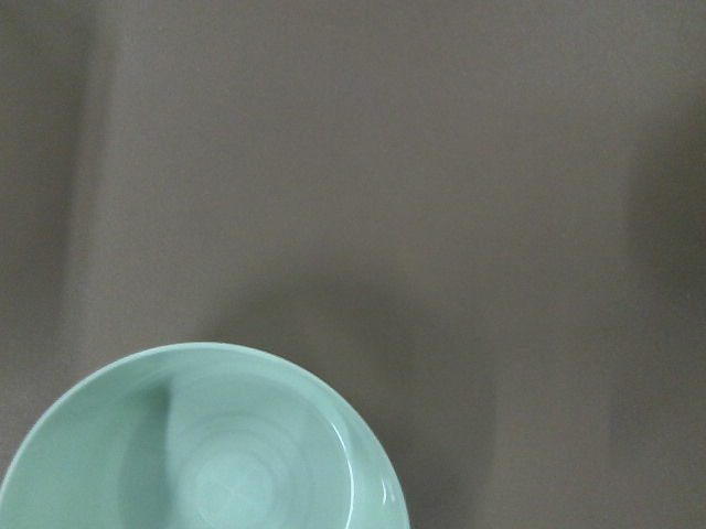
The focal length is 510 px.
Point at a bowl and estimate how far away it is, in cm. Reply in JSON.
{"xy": [184, 435], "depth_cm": 18.1}
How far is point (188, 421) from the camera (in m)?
0.181
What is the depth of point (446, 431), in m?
0.186
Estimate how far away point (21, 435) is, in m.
0.186
